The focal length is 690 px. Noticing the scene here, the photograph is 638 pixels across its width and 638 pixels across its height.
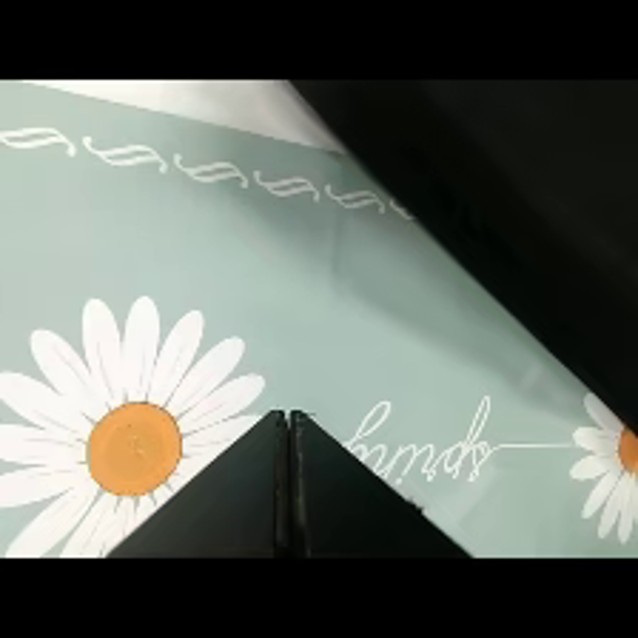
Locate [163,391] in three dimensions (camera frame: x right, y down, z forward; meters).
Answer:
(-0.052, 0.024, 0.269)

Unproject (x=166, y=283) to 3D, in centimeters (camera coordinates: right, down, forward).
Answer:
(-5.1, -1.8, 26.7)

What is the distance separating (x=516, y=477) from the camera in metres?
0.365

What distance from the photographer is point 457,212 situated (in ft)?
1.073

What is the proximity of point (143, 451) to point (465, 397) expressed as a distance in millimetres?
164

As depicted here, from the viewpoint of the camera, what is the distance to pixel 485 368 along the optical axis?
1.146ft

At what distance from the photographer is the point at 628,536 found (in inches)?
16.35

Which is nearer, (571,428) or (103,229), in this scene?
(103,229)

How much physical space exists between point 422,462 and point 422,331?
6.4cm

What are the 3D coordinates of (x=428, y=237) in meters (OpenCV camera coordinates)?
(0.063, -0.044, 0.327)

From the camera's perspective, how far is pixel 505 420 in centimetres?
35.8

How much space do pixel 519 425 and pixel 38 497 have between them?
0.241m

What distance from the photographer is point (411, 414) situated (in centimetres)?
32.8

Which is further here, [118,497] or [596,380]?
[596,380]

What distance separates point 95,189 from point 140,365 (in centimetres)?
6.8

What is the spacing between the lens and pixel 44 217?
0.245 meters

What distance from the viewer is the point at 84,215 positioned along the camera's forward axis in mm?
251

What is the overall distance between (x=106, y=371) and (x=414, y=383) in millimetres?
146

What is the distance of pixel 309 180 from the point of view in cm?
29.5

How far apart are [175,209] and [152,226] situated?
12 millimetres

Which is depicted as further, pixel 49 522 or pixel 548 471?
pixel 548 471
